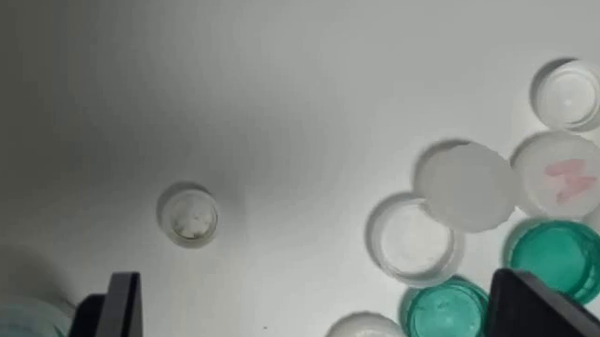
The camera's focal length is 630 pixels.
Prompt: I'd like the distance from the camera to the green cap at pixel 447,321. In centimetres, please.
Response: 30.4 centimeters or so.

Prompt: Tell me the distance between the spot at 378,211 and the green cap at pixel 447,321. In centimetres, please.
Response: Looks like 6.0 centimeters.

Prompt: What's the distance to the spot at 115,6 from the camera position in centimetres?
Response: I'd say 29.0 centimeters.

Prompt: What's the distance to the spot at 503,255 from the camera position in centimetres?
Response: Its depth is about 31.1 centimeters.

Prompt: Please tell me the depth of the spot at 162,32 as seen from the camera. In centimetres, please.
Response: Depth: 29.3 centimeters.

Prompt: Estimate the distance between the camera and the spot at 378,211. In centimetres, please.
Response: Approximately 30.4 centimeters.

Prompt: what depth is the spot at 234,93 at
In centimetres, please.
Response: The spot at 234,93 sits about 29.6 centimeters away.

Prompt: The spot at 115,6 to the spot at 503,255, how far in centimetres?
Response: Roughly 21.3 centimeters.

